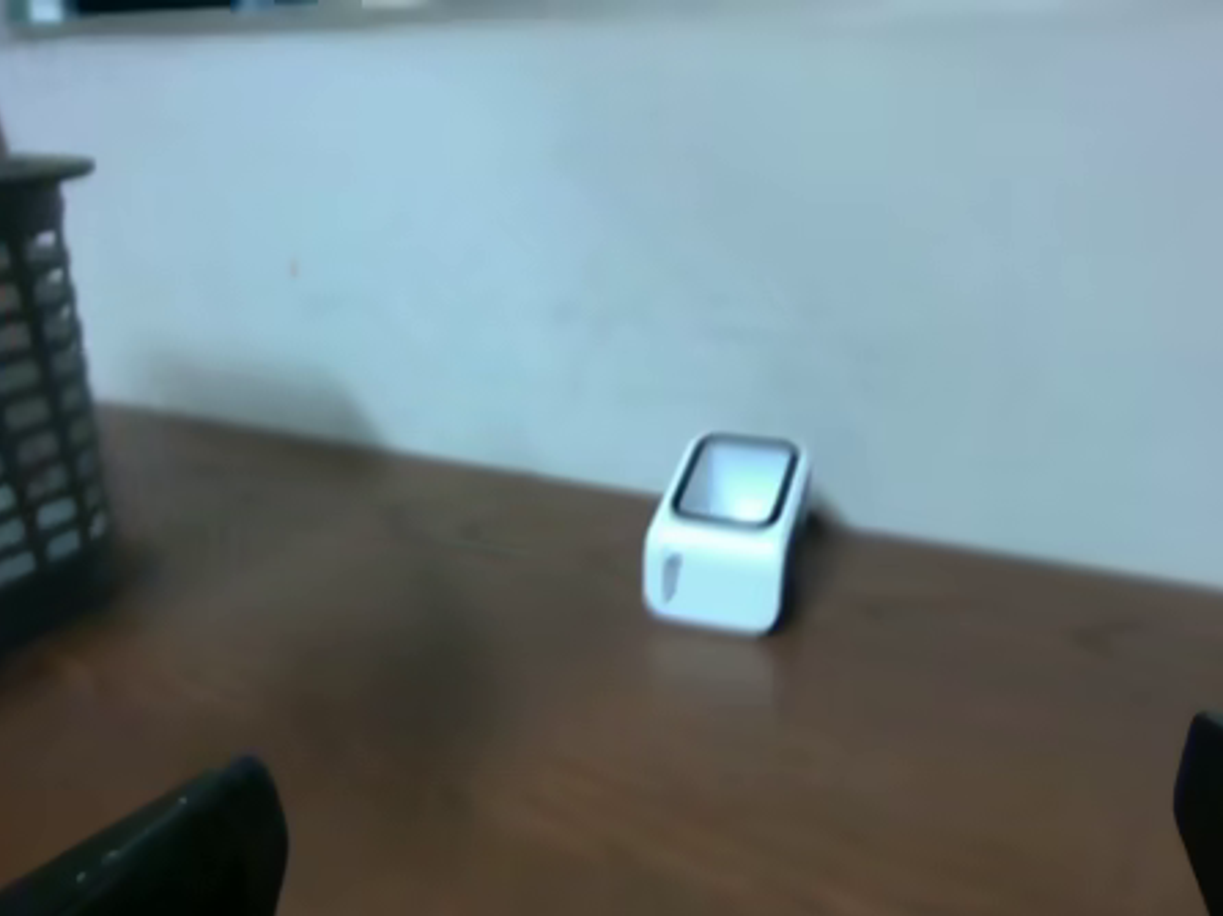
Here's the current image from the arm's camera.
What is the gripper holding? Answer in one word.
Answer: Nothing
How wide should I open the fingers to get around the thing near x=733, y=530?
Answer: Around 9.1cm, I'd say.
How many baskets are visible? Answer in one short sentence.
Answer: There is one basket.
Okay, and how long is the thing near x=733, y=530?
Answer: Looks like 13.2cm.
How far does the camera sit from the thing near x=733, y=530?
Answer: Depth: 54.8cm.
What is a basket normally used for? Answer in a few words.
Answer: Holding or storing things
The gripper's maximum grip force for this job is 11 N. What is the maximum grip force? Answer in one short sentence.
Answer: The maximum grip force is 11 N.
